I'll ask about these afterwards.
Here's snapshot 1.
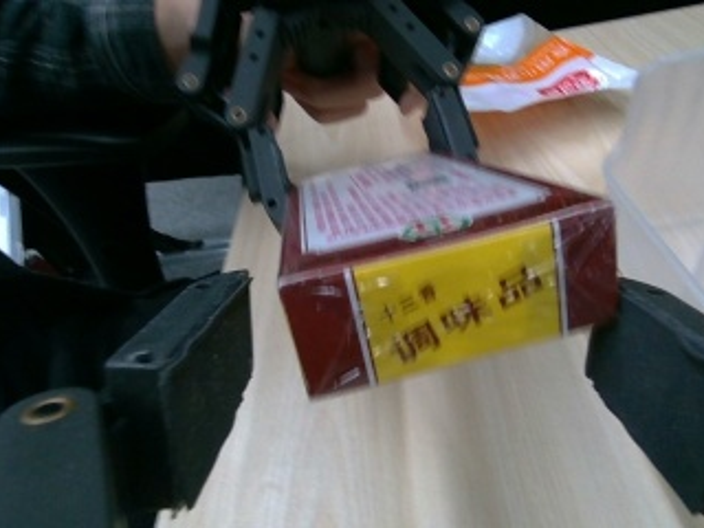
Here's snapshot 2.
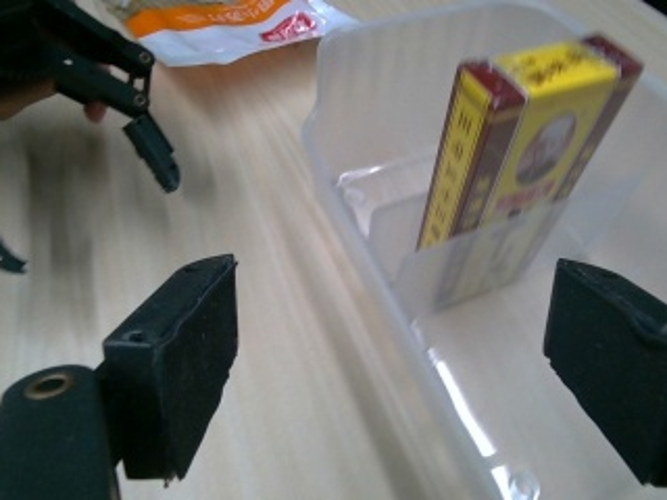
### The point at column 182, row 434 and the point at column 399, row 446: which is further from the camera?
The point at column 399, row 446.

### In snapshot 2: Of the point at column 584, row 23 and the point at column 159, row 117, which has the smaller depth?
The point at column 159, row 117.

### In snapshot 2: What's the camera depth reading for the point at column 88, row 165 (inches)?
11.7 in.

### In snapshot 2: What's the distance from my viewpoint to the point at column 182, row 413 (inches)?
2.8 in.

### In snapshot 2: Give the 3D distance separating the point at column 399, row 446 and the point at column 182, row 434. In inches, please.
5.8 in.

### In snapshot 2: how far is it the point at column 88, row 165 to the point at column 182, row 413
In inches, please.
10.8 in.

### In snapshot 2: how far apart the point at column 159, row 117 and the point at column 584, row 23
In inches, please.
14.9 in.

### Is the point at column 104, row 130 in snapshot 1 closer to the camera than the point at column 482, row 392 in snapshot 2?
No.

